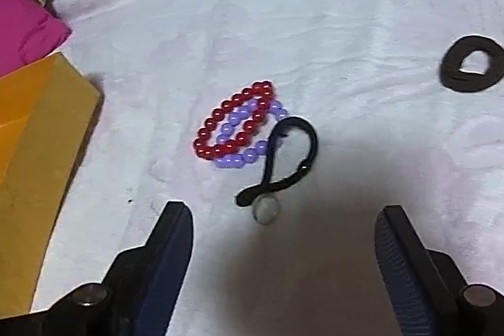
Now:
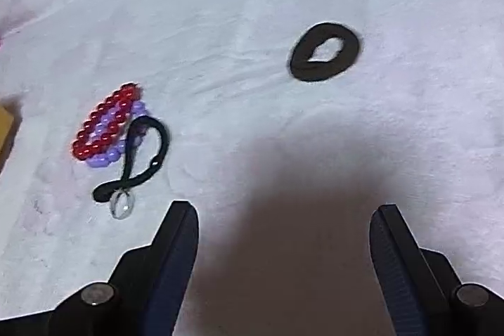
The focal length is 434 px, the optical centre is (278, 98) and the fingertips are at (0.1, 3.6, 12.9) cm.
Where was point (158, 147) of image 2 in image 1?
[307, 150]
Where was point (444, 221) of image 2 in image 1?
out of view
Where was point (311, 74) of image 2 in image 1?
[464, 85]
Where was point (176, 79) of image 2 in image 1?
[315, 80]
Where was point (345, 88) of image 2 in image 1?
[500, 101]
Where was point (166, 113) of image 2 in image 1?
[311, 115]
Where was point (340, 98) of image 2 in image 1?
[498, 111]
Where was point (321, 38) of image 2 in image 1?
[467, 50]
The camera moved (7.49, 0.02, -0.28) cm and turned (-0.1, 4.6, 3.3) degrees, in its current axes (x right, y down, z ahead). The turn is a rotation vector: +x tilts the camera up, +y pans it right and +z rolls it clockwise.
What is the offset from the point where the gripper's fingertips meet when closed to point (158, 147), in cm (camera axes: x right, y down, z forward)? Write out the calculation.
Same point in image 1: (307, 150)
Lens distortion: small
With the camera's turn undone = (307, 150) rotated by (0.1, -4.6, -3.3) degrees = (275, 148)
Parallax in x = 275 - 158 = 117 px
Pixels from centre = 275 - 278 = -3 px
Depth = (focal length * move right - pixels from centre * move ahead) / parallax = (434 * 7.49 - (-3) * (-0.28)) / 117 = (3250.66 - 0.84) / 117 = 3249.82 / 117 = 27.8 cm
Right of the camera ~ -7.9 cm
Down from the camera ~ 3.2 cm
From the fingertips = (right, down, depth) - fingertips = (-7.9, 3.2, 27.8) - (0.1, 3.6, 12.9) = (-8.0, -0.4, 14.9) cm
Between the fingers? no
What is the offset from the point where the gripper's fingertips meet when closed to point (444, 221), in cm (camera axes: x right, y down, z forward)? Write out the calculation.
Same point in image 1: out of view, so can't triangulate
Estimated depth ~ 18.1 cm
Right of the camera ~ 7.5 cm
Down from the camera ~ 5.6 cm
From the fingertips = (right, down, depth) - fingertips = (7.5, 5.6, 18.1) - (0.1, 3.6, 12.9) = (7.4, 2.0, 5.2) cm
Between the fingers? no
